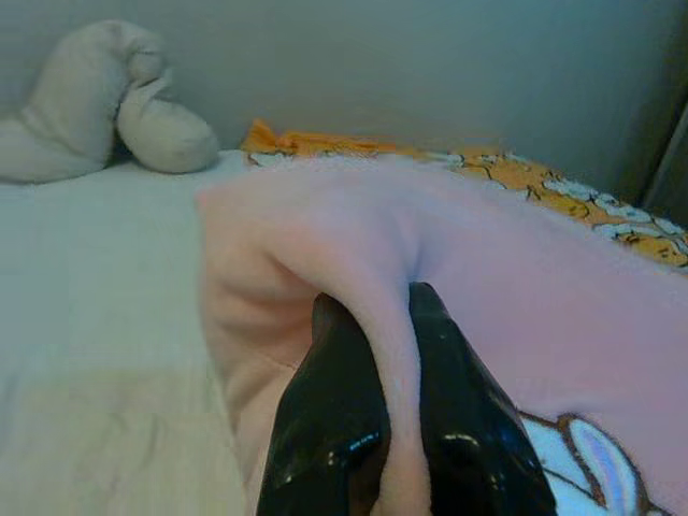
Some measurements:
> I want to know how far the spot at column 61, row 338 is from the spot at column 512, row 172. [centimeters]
That's roughly 98.1 cm.
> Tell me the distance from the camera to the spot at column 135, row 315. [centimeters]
It's 52.8 cm away.
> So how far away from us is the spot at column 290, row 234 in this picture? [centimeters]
I'd say 9.7 cm.
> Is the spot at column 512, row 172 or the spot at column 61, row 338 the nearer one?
The spot at column 61, row 338 is closer to the camera.
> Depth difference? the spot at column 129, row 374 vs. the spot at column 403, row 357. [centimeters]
By about 38.2 cm.
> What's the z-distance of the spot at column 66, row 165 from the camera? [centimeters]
Estimated at 85.8 cm.
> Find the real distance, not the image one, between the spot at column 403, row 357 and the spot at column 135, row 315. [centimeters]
Straight line: 53.9 cm.
